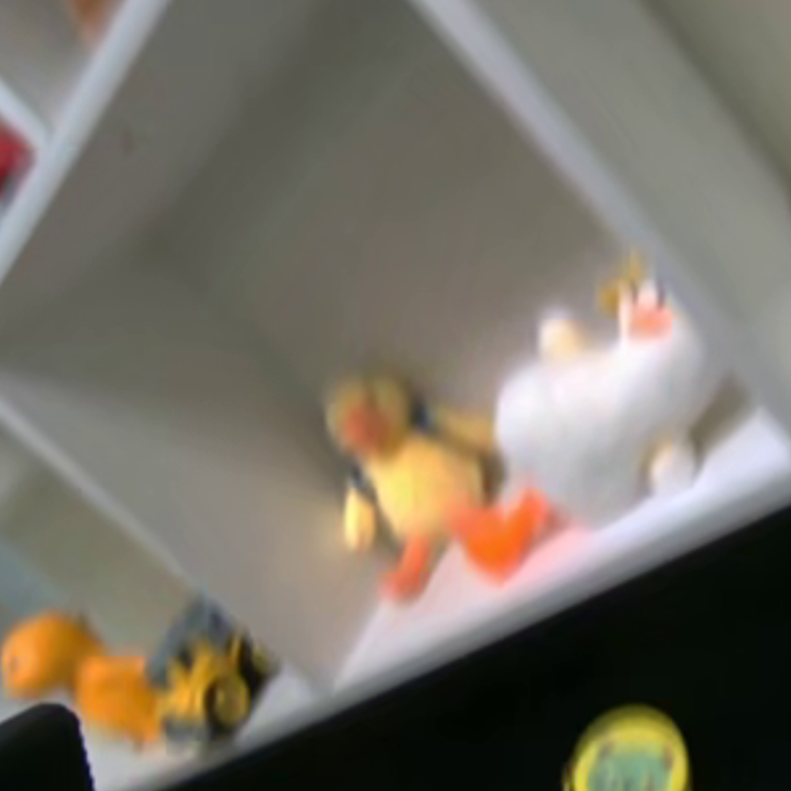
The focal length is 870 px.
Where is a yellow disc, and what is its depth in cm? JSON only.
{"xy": [628, 771], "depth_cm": 36.6}
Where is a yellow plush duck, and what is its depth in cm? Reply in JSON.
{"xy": [417, 446], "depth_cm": 50.8}
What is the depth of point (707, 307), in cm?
28.3
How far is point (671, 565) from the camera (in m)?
0.50
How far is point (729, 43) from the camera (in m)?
0.42
